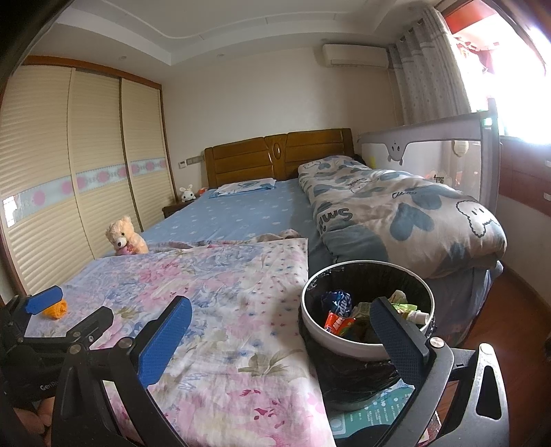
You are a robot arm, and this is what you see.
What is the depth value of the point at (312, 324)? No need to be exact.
Around 0.24 meters.
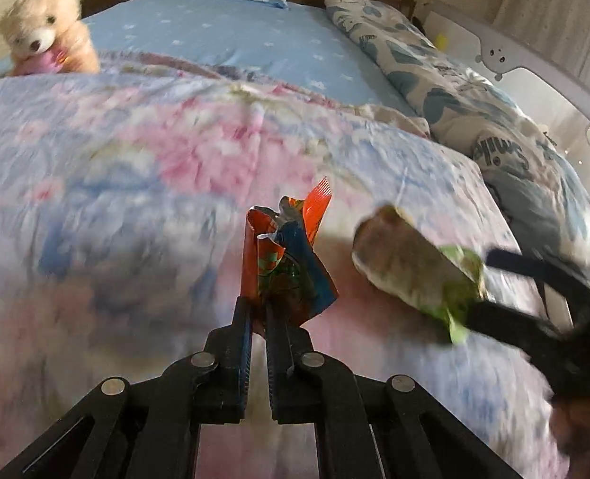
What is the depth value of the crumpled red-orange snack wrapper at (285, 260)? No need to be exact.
Around 0.11 meters.
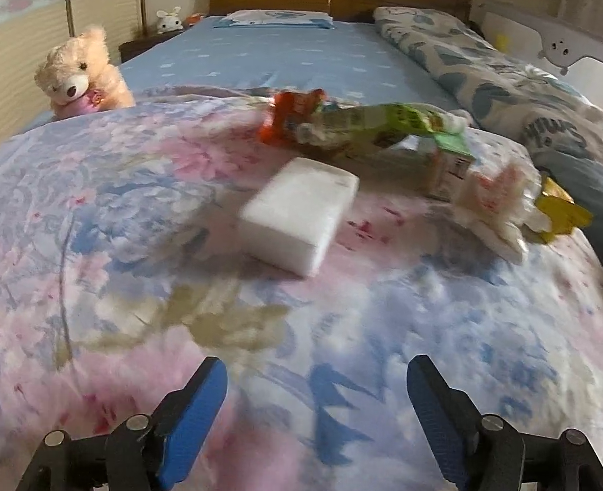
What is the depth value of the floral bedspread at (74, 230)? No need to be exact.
Around 0.20 meters.
